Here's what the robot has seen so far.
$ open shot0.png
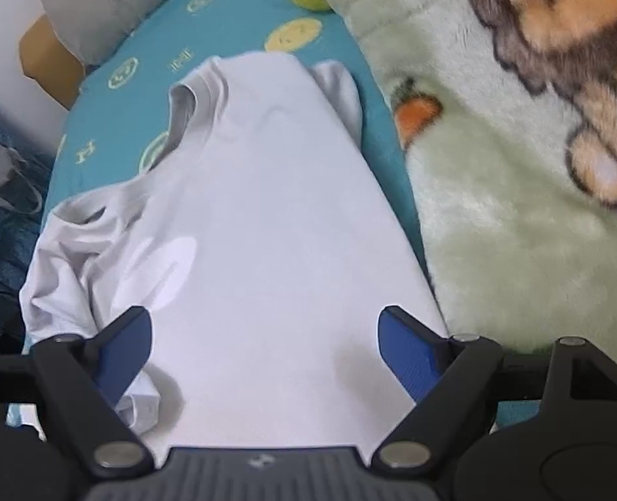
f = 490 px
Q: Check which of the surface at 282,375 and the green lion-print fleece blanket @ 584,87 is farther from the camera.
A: The surface at 282,375
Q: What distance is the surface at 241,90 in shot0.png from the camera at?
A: 15.5 in
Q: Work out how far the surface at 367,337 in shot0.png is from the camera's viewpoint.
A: 9.7 in
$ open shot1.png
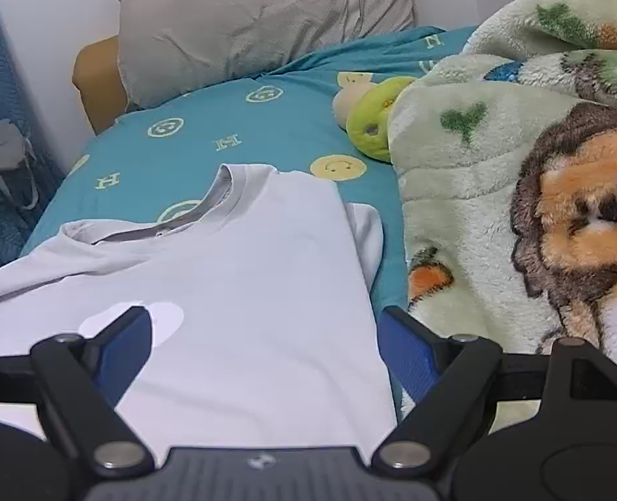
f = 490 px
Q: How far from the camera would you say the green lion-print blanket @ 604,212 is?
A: 9.3 in
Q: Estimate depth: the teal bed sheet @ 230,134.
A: 29.7 in
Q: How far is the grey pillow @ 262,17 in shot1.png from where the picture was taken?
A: 36.4 in
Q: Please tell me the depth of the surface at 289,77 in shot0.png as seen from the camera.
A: 13.9 in
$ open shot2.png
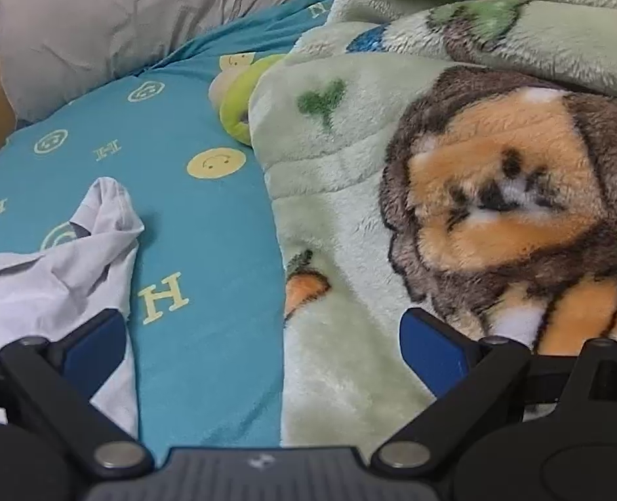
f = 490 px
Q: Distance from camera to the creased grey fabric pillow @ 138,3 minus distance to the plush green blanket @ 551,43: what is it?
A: 24.8 in
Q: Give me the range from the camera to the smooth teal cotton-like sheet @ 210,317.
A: 14.2 in
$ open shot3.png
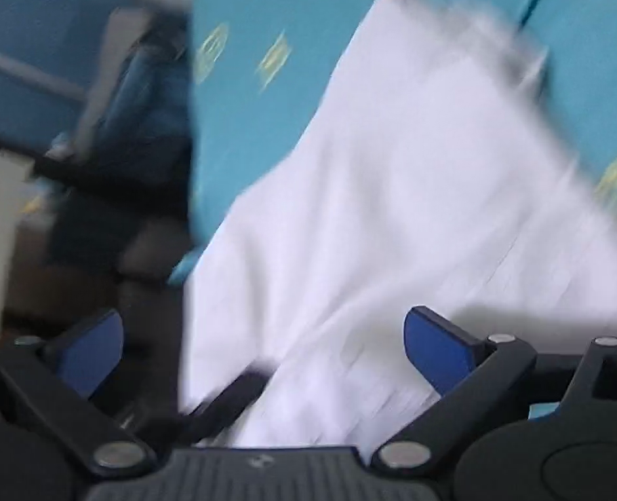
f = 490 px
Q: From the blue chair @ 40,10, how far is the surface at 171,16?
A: 15.5 in
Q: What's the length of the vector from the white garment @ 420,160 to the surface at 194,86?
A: 19.3 in
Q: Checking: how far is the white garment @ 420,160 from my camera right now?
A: 8.7 in
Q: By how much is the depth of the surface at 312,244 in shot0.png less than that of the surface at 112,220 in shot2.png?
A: 5.3 in
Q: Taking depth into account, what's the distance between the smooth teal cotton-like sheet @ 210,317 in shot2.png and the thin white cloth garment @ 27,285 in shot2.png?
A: 7.7 in
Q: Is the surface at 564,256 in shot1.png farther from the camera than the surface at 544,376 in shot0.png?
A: Yes
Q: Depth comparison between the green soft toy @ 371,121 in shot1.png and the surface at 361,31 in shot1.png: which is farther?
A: The surface at 361,31 in shot1.png
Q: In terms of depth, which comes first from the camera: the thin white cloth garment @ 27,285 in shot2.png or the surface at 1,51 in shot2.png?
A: The thin white cloth garment @ 27,285 in shot2.png
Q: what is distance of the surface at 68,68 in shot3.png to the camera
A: 49.0 in
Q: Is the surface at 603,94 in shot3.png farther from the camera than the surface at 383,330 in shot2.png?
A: No
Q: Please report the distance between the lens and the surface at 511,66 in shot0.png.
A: 8.6 in
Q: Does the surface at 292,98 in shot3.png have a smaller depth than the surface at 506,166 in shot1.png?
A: No
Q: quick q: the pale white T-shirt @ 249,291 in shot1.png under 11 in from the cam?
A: No
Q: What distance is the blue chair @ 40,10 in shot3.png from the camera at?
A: 43.1 in
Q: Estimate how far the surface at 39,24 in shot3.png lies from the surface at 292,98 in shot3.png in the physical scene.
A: 45.4 in
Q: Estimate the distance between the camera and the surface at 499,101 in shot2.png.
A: 8.1 in
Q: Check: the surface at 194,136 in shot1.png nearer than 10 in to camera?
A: No
